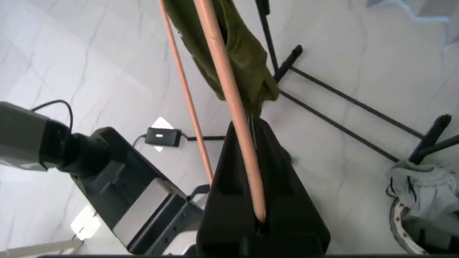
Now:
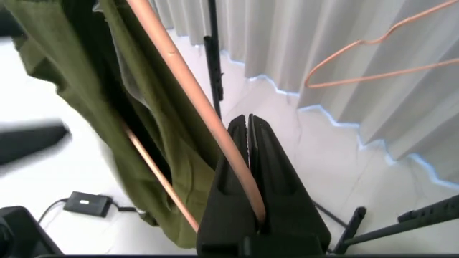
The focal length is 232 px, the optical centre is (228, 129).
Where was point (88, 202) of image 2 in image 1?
[162, 135]
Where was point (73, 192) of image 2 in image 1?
[149, 128]
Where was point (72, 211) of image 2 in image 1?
[151, 143]
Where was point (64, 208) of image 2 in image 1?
[145, 141]
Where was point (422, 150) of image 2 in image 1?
out of view
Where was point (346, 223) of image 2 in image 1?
[423, 134]
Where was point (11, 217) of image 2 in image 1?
[105, 135]
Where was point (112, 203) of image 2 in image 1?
[181, 134]
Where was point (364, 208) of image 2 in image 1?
[449, 116]
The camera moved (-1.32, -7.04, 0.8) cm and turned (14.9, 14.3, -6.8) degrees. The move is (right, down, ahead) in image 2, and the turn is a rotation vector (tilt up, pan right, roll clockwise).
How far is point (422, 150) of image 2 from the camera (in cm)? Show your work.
In image 1: out of view, so can't triangulate
Depth by eye ≈ 112.3 cm
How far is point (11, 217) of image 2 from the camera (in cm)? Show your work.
In image 1: (105, 135)
Lens distortion: too large to triangulate
Depth by eye ≈ 41.8 cm
